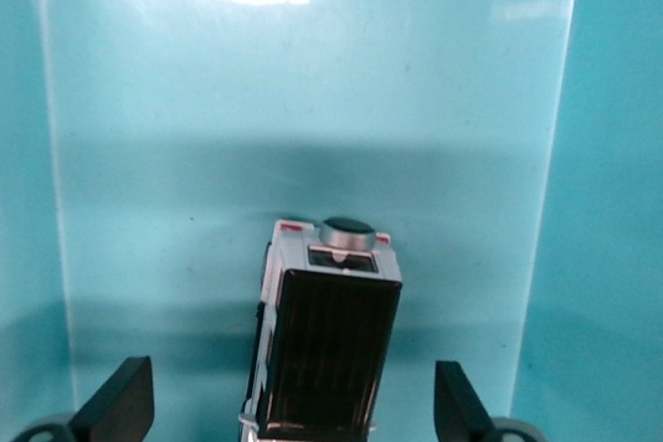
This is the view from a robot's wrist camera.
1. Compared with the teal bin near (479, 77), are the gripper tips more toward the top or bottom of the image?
bottom
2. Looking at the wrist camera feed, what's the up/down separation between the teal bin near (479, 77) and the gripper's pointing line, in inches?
up 4.2 inches
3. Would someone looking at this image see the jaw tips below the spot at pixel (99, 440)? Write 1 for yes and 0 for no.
0
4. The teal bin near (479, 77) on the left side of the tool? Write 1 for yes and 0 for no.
0
